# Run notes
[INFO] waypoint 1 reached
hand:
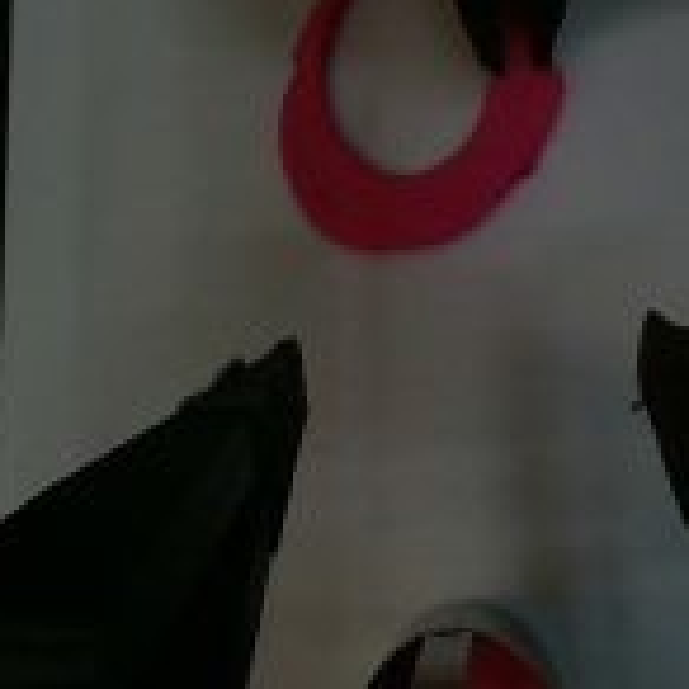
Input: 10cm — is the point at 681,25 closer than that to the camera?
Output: No
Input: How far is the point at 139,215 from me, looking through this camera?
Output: About 23cm
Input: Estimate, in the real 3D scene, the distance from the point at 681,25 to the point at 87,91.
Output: About 18cm
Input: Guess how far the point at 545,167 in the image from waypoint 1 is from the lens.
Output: About 20cm
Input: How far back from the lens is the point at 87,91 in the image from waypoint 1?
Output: About 24cm
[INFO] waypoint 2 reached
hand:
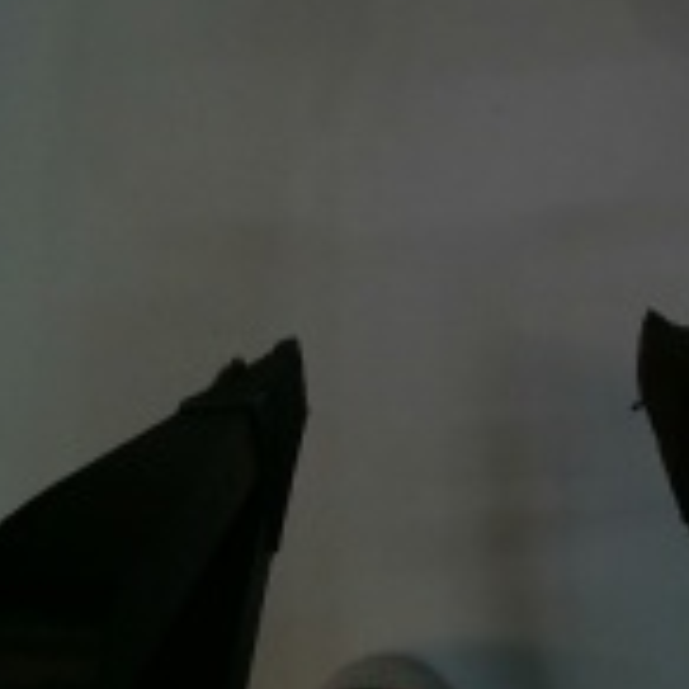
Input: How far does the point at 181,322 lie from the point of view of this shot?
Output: About 23cm
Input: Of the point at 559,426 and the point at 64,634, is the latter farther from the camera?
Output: No
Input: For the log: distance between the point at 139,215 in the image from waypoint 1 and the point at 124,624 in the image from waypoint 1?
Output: About 17cm
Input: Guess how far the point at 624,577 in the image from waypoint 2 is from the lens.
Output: About 20cm
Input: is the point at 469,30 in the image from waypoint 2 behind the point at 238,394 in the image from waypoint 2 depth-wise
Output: Yes
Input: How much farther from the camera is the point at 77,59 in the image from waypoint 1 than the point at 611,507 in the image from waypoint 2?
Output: 4cm
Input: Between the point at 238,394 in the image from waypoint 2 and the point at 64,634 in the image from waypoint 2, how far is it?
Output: About 5cm
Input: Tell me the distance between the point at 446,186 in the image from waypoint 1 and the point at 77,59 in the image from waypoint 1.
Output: About 12cm
